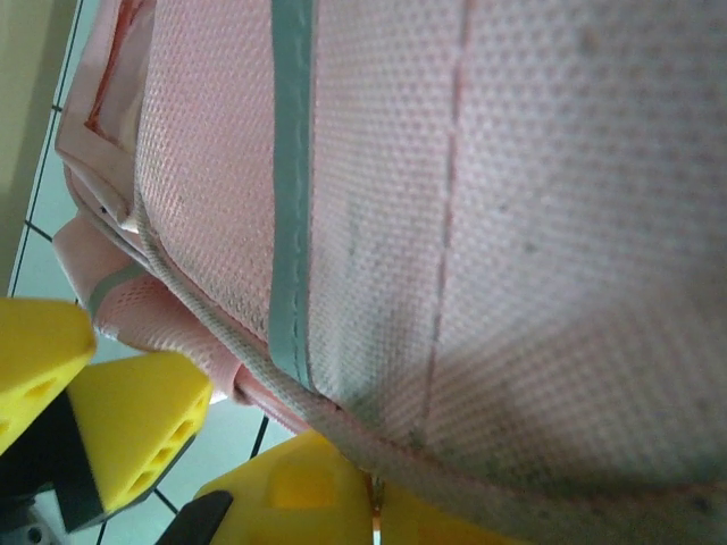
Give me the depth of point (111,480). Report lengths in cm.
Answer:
Looks like 16.3 cm.
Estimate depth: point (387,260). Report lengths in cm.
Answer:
Estimated at 6.4 cm.
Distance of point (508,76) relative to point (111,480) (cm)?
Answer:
Looks like 18.5 cm.
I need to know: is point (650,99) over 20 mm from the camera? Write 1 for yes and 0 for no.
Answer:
1
